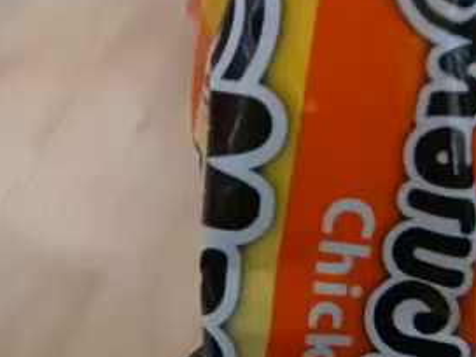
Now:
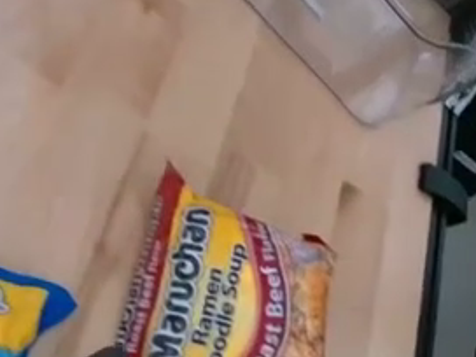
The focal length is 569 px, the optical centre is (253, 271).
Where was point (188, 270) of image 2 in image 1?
out of view
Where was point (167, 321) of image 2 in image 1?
out of view
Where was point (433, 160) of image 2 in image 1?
out of view
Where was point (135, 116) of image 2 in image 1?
out of view
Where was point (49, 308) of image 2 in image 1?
out of view
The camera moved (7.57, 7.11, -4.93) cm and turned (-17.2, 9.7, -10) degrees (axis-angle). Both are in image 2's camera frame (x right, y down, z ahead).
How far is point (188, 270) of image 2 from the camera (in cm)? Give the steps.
In image 1: out of view, so can't triangulate
Depth ≈ 26.8 cm
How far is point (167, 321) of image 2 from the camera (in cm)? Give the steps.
In image 1: out of view, so can't triangulate
Depth ≈ 25.9 cm
